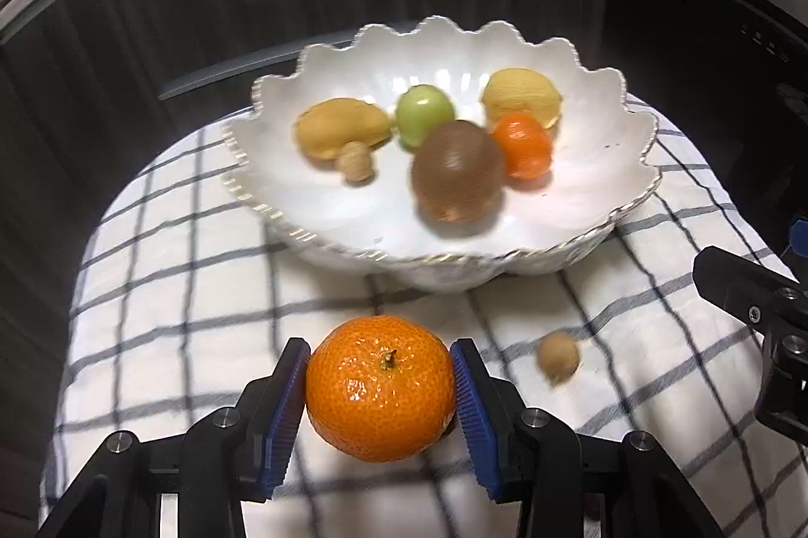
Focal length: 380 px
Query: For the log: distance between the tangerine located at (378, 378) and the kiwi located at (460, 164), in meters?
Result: 0.139 m
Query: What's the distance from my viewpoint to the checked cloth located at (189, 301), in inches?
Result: 9.0 in
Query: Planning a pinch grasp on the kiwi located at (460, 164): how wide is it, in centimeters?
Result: 5.5 cm
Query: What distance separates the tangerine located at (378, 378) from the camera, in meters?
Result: 0.096 m
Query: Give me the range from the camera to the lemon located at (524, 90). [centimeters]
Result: 23.7 cm
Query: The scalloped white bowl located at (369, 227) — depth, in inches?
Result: 9.4 in
